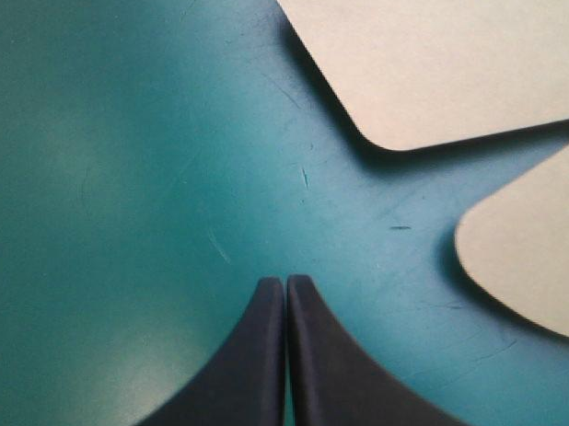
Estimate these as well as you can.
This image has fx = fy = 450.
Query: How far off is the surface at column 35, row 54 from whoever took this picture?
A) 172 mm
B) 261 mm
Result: B
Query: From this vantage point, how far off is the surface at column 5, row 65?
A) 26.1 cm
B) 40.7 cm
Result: A
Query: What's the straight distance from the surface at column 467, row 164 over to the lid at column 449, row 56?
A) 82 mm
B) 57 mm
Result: B
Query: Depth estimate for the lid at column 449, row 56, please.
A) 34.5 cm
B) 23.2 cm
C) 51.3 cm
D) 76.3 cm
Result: B
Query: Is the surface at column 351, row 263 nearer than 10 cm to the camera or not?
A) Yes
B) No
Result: B
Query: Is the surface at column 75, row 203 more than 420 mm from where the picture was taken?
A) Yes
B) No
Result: B
